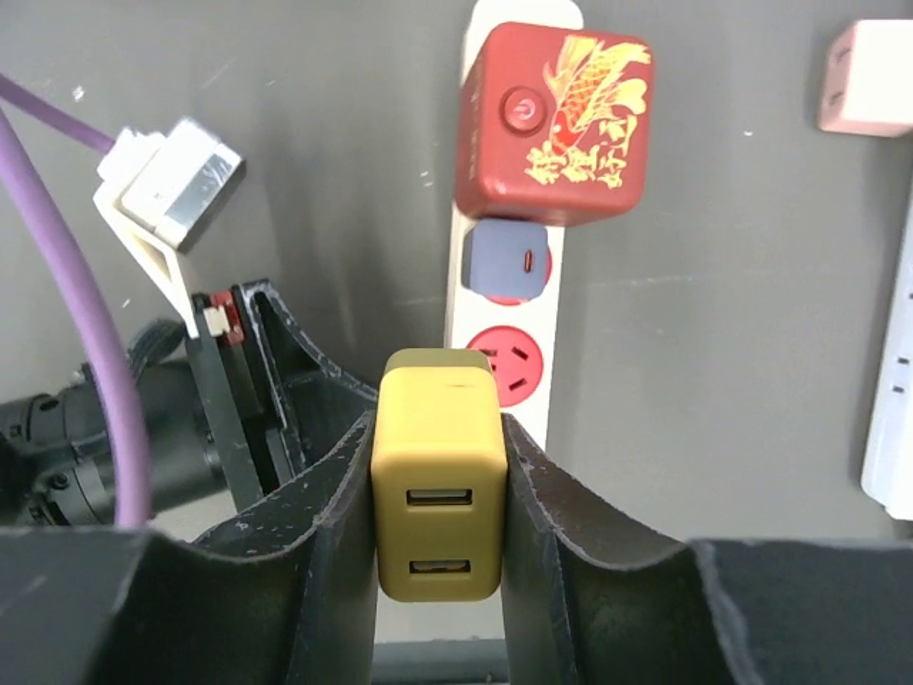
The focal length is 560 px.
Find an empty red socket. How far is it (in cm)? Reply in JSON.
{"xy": [508, 360], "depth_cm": 23.6}
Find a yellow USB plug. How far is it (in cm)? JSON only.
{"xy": [440, 493], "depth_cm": 9.2}
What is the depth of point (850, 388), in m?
0.267
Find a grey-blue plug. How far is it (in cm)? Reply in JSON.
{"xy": [508, 261], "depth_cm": 21.0}
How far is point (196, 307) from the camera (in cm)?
19.5
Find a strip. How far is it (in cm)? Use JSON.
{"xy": [460, 311], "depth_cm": 23.4}
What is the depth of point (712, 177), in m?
0.262
